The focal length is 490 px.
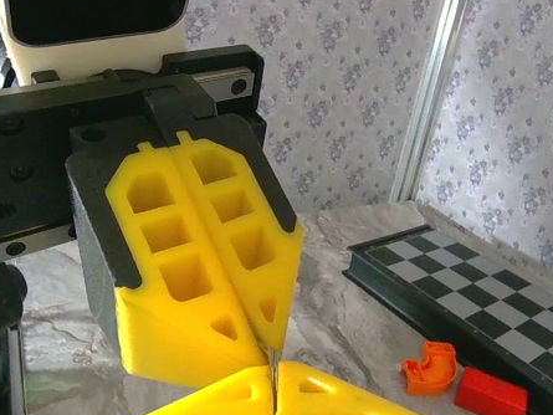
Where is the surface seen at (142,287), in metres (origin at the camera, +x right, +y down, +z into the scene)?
(-0.030, 0.018, 0.106)

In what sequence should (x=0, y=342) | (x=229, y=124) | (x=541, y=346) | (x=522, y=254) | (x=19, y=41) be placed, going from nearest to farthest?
1. (x=19, y=41)
2. (x=229, y=124)
3. (x=0, y=342)
4. (x=541, y=346)
5. (x=522, y=254)

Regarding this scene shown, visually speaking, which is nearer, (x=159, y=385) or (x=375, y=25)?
(x=159, y=385)

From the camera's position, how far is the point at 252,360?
107 millimetres

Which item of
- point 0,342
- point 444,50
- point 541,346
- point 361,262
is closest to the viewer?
point 0,342

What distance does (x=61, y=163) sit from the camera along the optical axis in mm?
137

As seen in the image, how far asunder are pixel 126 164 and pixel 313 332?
473 millimetres

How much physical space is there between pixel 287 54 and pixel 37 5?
68.6cm

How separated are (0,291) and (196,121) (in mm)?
308

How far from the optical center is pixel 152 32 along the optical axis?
136 millimetres

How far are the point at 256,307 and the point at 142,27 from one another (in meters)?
0.081

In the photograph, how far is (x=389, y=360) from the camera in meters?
0.537

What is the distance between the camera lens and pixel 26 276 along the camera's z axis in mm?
581

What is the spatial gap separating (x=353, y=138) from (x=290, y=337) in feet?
1.528

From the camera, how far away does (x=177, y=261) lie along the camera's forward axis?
11.3cm

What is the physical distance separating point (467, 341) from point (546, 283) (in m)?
0.321

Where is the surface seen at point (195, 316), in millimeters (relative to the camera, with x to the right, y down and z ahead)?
(-18, 24, 108)

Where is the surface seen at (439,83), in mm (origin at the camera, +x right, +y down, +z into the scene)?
(304, -231, 908)

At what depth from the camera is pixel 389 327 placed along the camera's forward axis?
1.939ft

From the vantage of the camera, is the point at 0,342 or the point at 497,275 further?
the point at 497,275

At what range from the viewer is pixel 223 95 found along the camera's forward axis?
0.167m

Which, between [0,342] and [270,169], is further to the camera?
[0,342]

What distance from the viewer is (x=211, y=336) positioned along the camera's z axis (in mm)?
107
